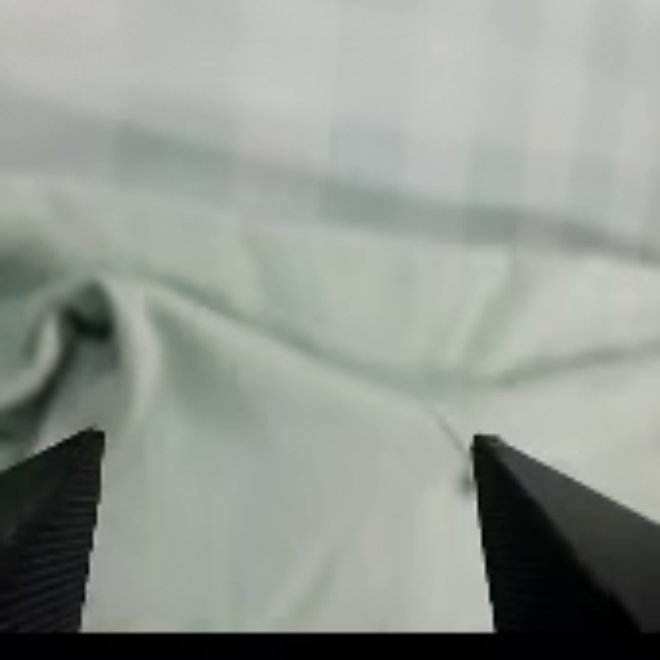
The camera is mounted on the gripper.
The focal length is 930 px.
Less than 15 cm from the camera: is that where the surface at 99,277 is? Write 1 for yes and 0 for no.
0
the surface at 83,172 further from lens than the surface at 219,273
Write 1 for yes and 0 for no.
0
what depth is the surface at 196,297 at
approximately 25.9 cm
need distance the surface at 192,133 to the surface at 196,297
approximately 4.5 cm
